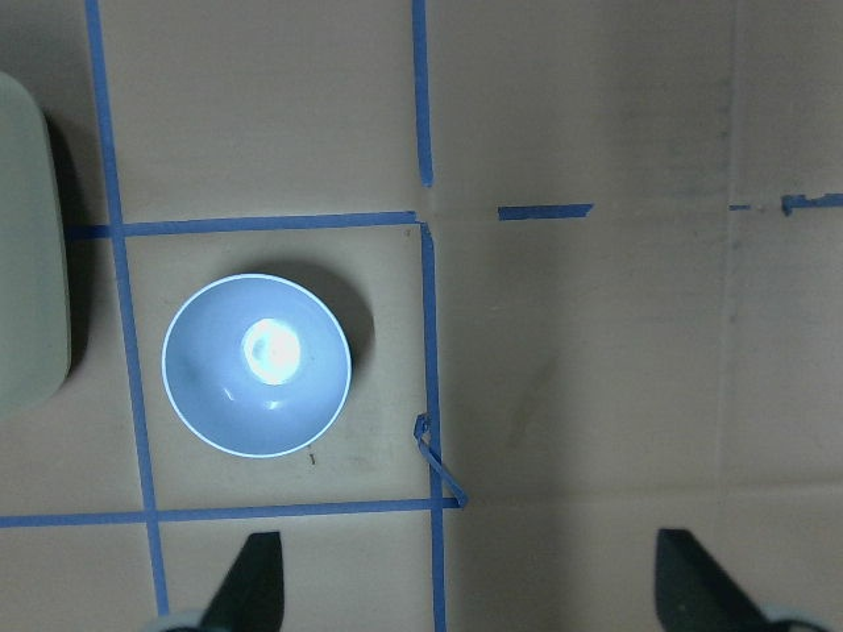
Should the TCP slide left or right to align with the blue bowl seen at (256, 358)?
Left

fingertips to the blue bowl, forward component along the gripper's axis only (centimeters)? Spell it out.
Thirty-three centimetres

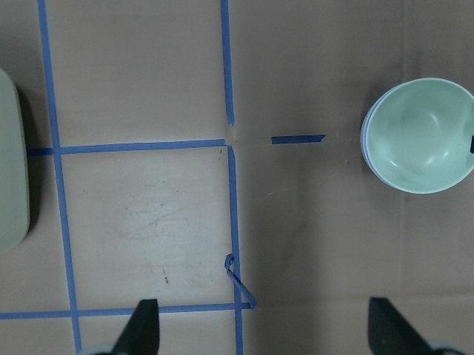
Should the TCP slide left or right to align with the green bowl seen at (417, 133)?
Right

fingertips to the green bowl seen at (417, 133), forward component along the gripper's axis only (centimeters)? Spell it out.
Thirty-one centimetres

